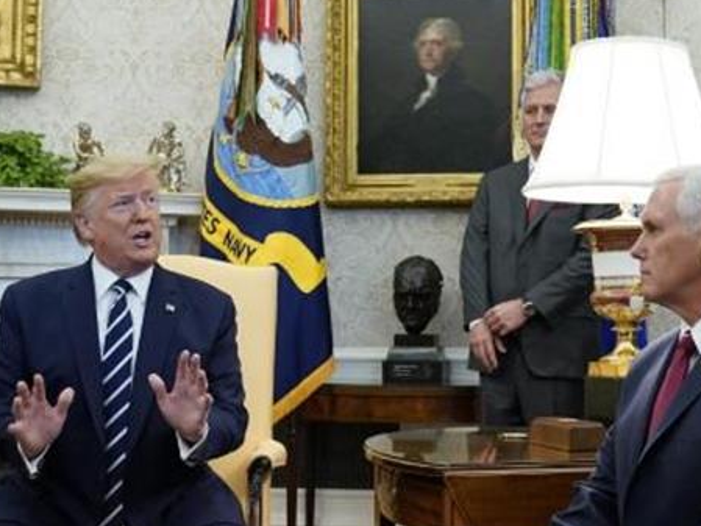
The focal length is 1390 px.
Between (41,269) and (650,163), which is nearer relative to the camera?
(650,163)

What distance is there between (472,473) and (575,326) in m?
2.04

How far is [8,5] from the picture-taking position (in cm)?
629

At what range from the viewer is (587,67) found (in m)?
3.56

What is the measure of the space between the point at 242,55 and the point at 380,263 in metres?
1.23

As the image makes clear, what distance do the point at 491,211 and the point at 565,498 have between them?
2.41m

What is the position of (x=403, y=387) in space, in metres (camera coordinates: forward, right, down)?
(5.90, 0.22, 0.53)

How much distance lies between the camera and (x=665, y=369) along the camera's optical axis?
283 cm

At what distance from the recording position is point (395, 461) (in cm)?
341

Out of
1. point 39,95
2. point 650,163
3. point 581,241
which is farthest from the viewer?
point 39,95

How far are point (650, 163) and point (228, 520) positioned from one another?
4.71 feet

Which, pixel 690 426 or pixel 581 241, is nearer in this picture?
pixel 690 426

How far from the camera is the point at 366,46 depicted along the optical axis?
6.45 metres

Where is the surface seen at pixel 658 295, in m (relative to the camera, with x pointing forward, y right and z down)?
(2.77, 0.61, 0.07)

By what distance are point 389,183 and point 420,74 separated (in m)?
0.52

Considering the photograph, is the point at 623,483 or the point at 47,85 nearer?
the point at 623,483

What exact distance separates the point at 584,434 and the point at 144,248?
129 cm

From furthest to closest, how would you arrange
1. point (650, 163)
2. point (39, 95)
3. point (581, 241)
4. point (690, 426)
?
point (39, 95)
point (581, 241)
point (650, 163)
point (690, 426)

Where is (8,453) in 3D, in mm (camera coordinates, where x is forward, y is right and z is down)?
(3681, -916, 510)

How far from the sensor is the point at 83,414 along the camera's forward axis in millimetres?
3731

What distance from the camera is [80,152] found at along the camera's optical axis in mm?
6097

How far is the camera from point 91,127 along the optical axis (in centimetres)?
645

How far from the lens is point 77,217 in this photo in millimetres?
3916
